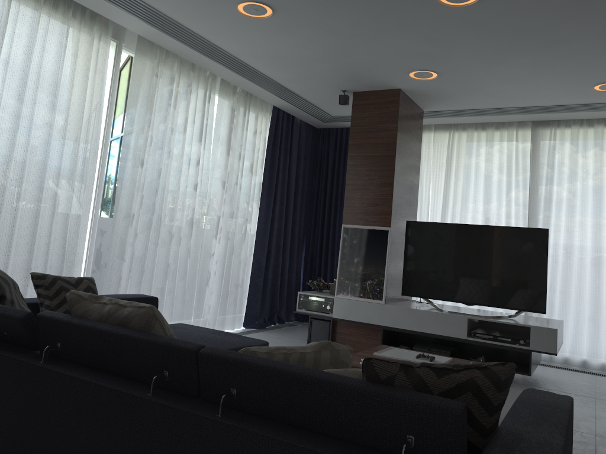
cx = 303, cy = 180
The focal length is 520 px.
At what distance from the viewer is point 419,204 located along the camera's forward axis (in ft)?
20.7

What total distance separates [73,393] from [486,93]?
14.2 feet

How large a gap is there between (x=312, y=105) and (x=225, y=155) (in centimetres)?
124

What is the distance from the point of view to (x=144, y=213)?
14.7ft

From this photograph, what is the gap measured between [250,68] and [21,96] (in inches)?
79.8

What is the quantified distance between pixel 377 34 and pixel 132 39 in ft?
7.05

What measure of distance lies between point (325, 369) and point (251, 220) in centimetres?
418

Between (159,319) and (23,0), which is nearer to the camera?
(159,319)

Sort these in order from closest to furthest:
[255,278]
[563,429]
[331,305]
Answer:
[563,429], [331,305], [255,278]

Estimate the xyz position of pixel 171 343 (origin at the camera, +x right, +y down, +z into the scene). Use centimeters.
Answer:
(-43, 53, 170)

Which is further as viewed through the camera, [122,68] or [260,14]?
[122,68]

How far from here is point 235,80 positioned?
207 inches

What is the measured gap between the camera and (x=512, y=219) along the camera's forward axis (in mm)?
5808

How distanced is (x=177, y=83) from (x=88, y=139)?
3.48ft

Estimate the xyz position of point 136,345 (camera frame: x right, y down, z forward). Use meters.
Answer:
(-0.56, 0.56, 1.77)

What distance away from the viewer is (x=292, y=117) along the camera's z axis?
21.6 ft

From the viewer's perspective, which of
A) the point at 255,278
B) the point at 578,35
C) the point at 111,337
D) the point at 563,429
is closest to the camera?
the point at 563,429

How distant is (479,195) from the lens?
6020 mm

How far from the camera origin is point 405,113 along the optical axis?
17.0 feet

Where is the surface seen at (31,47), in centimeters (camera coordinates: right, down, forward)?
(-185, -90, 355)

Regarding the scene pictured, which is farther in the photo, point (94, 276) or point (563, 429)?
point (94, 276)

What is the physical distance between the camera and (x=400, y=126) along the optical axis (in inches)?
199

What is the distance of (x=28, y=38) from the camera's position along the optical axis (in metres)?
3.55
